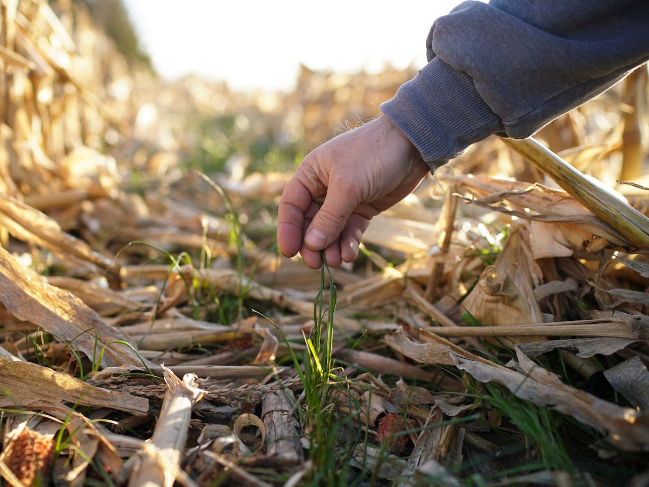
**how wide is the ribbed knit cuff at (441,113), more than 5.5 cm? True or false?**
true

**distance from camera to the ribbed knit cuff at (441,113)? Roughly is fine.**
47 cm

